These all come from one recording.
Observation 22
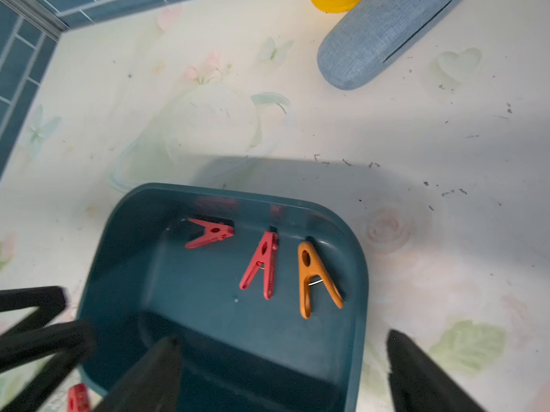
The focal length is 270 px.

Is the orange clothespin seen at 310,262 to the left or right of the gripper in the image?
Right.
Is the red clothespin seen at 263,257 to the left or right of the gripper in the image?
Left.
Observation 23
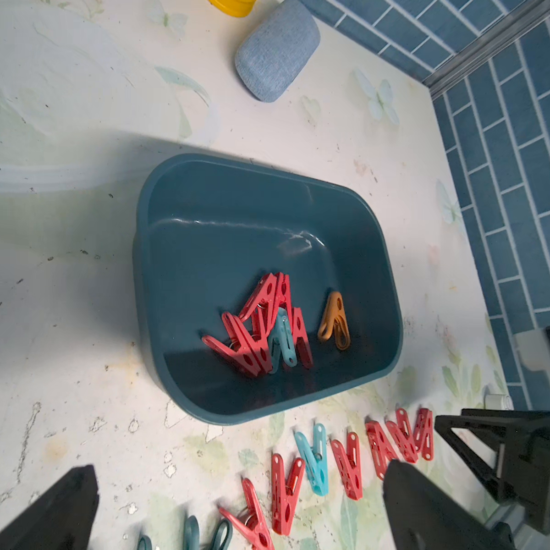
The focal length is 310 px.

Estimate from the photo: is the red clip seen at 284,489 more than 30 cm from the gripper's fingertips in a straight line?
No.
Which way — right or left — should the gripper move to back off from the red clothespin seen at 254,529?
Left.
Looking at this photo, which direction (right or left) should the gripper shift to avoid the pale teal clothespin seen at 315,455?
Left.
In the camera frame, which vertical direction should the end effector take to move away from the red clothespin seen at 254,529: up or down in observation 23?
Up.
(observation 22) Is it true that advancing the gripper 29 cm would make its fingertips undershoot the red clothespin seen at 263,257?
No.
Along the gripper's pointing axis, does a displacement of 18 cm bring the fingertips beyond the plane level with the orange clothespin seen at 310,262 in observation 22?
Yes.
